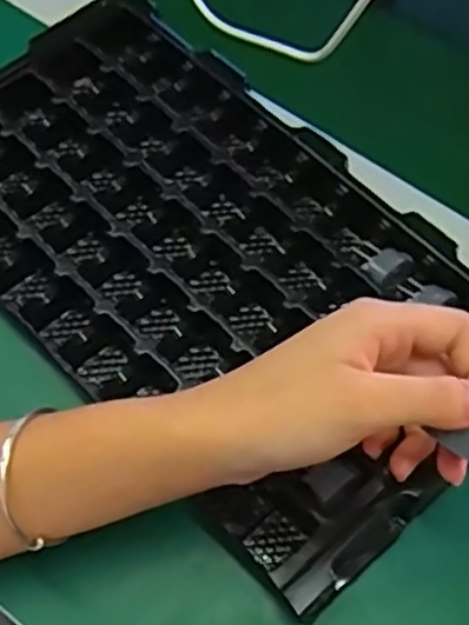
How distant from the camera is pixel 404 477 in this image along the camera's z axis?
0.33 m

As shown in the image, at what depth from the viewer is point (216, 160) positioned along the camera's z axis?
45.4 centimetres

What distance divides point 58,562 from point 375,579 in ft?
0.50

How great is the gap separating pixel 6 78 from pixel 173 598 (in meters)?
0.33

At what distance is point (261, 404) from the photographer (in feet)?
0.96

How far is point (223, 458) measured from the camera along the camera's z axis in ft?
0.97

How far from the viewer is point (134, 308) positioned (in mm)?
426

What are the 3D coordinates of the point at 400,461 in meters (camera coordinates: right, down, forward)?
(0.075, 0.068, 0.332)

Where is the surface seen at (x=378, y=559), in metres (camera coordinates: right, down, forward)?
(0.071, 0.121, 0.353)

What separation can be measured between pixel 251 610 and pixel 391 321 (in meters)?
0.15

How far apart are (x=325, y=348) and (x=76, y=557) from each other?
0.16 metres

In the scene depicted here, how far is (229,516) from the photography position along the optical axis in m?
0.36

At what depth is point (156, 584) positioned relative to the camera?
0.34 meters

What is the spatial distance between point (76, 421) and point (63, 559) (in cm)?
7.6

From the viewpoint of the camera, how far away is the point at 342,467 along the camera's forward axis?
0.36 metres

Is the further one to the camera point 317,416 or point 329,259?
point 329,259

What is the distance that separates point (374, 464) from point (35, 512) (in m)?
0.16

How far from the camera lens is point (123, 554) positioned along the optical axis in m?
0.35

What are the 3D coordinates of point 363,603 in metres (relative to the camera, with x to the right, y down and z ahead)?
(0.062, 0.140, 0.343)
